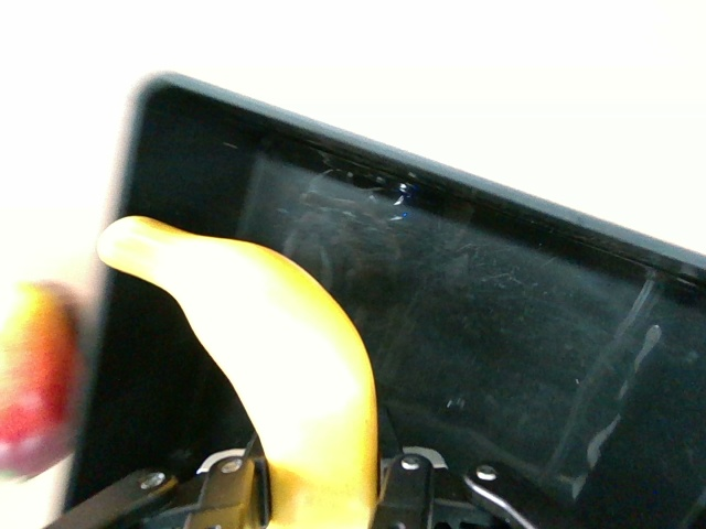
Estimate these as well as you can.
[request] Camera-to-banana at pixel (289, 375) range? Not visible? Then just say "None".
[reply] about 115mm
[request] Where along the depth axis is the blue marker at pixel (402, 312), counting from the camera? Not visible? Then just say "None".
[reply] None
